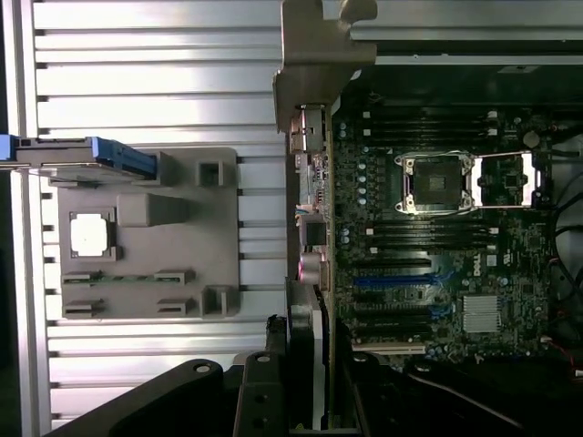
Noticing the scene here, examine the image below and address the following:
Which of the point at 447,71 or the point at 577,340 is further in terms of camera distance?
the point at 577,340

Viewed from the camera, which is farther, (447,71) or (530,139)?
(530,139)

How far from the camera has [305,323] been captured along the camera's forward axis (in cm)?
12.3

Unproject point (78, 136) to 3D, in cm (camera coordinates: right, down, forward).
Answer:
(-26.3, -10.8, 44.2)

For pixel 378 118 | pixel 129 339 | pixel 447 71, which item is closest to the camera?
pixel 447 71

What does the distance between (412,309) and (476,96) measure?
253mm

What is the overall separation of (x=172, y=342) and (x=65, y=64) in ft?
1.222

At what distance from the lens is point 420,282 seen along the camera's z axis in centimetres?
42.9

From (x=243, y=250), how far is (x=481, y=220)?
11.45 inches

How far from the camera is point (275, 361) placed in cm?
10.5

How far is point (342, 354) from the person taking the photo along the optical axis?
0.372 feet

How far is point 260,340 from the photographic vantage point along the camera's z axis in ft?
1.480

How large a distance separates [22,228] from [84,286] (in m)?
0.117

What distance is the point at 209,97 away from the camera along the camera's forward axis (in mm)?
440

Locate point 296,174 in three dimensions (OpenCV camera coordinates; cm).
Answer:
(0.7, -5.7, 42.3)

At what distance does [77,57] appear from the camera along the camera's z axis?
0.438 m

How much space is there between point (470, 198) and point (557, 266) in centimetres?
13.8

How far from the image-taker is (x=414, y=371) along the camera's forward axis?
3.93 inches

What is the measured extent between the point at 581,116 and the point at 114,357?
0.658 m

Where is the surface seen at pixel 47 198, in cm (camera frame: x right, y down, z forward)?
(-30.5, -3.1, 44.6)

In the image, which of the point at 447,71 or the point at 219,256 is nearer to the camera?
the point at 447,71

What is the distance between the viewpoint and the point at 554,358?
43.1cm

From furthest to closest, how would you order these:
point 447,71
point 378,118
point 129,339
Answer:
point 129,339 > point 378,118 > point 447,71
